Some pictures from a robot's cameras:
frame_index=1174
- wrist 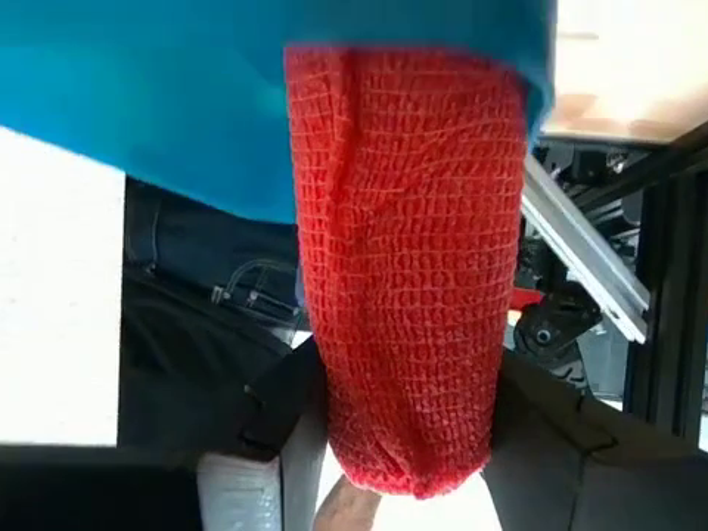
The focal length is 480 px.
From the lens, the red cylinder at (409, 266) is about 8.0 cm away.
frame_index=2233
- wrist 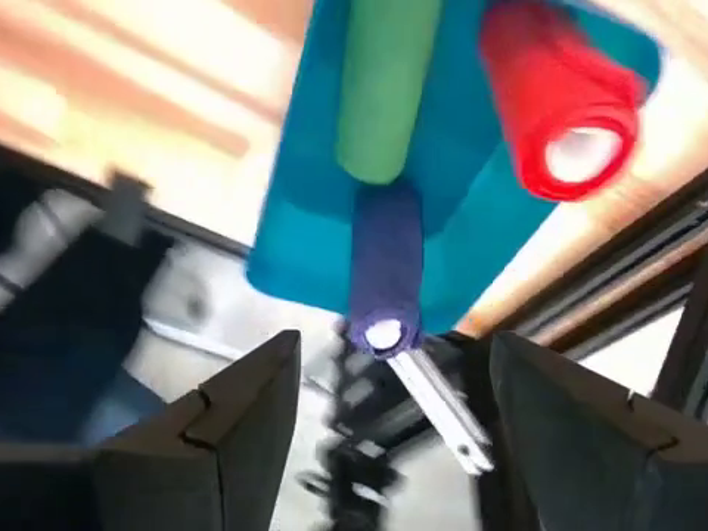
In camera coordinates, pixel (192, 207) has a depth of 31.6 cm.
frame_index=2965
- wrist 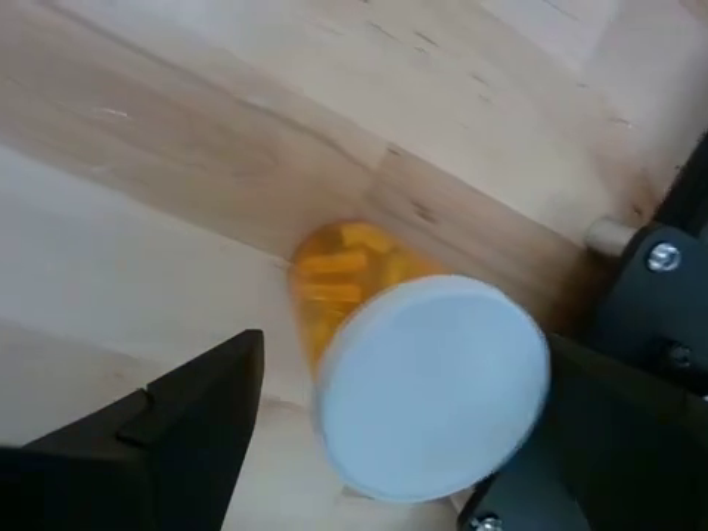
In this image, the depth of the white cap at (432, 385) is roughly 8.7 cm.
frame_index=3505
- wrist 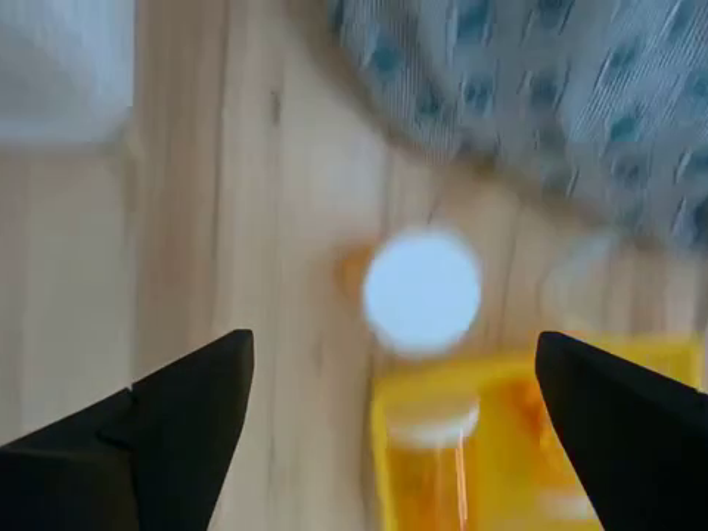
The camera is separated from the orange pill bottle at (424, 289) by 17.3 cm.
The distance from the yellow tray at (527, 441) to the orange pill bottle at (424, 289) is 12.9 cm.
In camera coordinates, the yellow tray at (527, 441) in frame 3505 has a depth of 24.9 cm.
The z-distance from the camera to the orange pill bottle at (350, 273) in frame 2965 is 12.7 cm.
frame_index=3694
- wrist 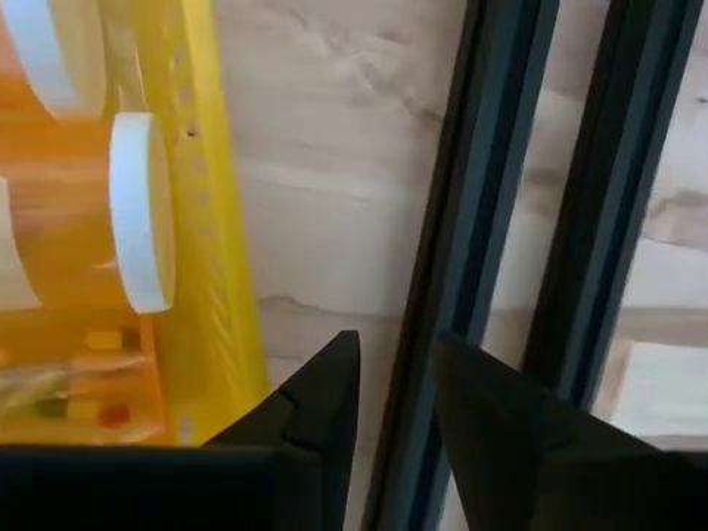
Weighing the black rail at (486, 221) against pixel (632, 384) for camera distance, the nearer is the black rail at (486, 221).
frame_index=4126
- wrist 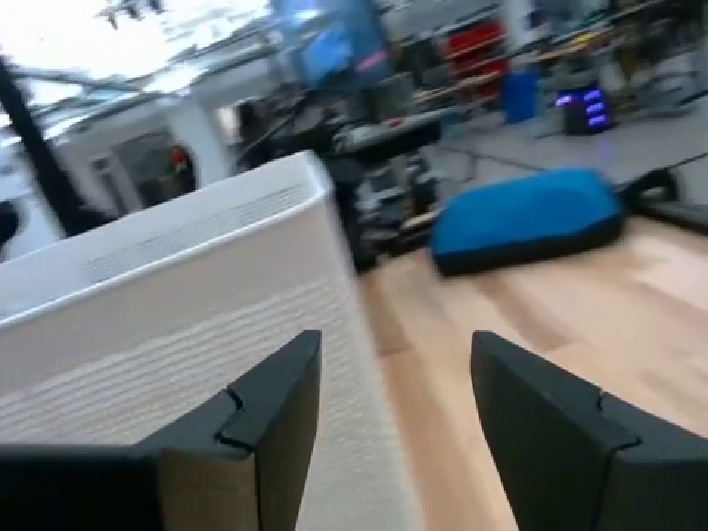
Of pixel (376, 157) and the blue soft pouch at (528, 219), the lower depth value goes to the blue soft pouch at (528, 219).
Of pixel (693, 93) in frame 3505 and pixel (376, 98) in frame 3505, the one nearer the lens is pixel (693, 93) in frame 3505.
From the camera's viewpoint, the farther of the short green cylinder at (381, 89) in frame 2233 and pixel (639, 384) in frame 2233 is pixel (639, 384) in frame 2233.
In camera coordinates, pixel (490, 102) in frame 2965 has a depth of 14.2 cm.
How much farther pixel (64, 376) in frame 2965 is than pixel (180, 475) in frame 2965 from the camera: 7.0 cm.
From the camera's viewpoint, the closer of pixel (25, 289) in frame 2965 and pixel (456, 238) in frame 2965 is pixel (25, 289) in frame 2965.
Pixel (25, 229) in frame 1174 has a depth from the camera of 19.0 cm.
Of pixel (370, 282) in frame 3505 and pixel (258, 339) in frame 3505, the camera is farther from pixel (258, 339) in frame 3505.
